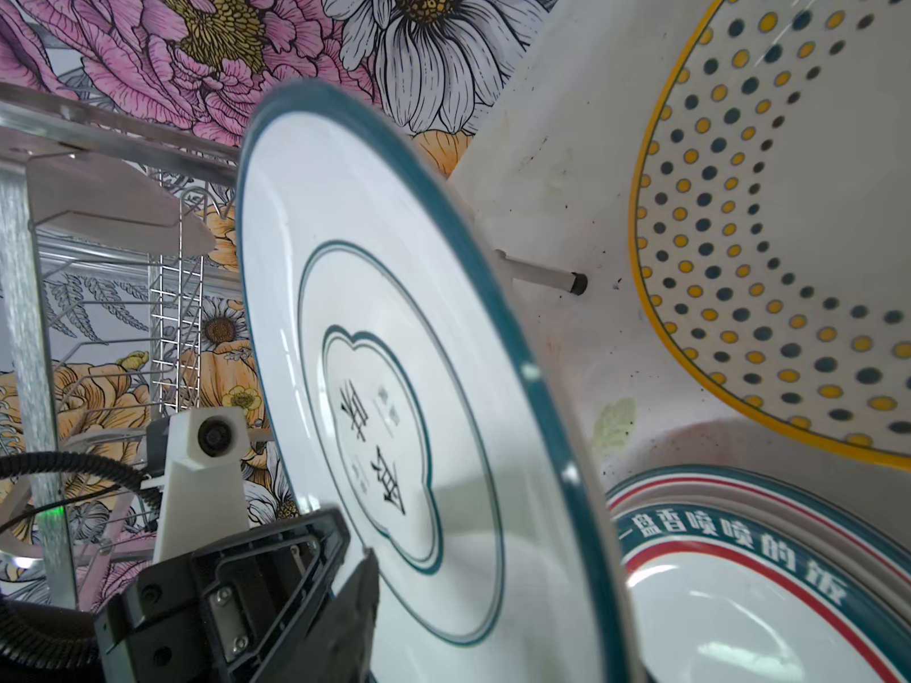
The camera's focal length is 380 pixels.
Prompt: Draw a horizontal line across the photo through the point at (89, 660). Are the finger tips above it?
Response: Yes.

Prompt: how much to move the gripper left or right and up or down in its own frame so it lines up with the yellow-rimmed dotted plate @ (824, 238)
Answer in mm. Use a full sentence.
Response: The alignment correction needed for the yellow-rimmed dotted plate @ (824, 238) in the tool frame is 150 millimetres to the right and 58 millimetres up.

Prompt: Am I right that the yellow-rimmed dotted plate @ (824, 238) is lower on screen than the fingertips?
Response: No.

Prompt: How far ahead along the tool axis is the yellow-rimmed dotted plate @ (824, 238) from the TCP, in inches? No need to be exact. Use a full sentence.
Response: The along-axis distance from the fingertips to the yellow-rimmed dotted plate @ (824, 238) works out to 4 inches.

